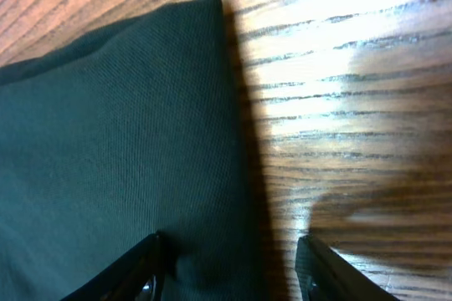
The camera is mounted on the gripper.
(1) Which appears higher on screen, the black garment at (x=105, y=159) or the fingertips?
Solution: The black garment at (x=105, y=159) is higher in the picture.
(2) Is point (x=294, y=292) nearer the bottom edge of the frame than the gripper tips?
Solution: Yes.
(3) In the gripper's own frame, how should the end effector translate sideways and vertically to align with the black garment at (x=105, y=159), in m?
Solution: The in-plane displacement from the gripper axis to the black garment at (x=105, y=159) amounts to 0.046 metres left and 0.026 metres up.
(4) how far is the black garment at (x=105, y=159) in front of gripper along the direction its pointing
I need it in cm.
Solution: The fingertips would draw even with the black garment at (x=105, y=159) after a forward move of 1.8 centimetres.
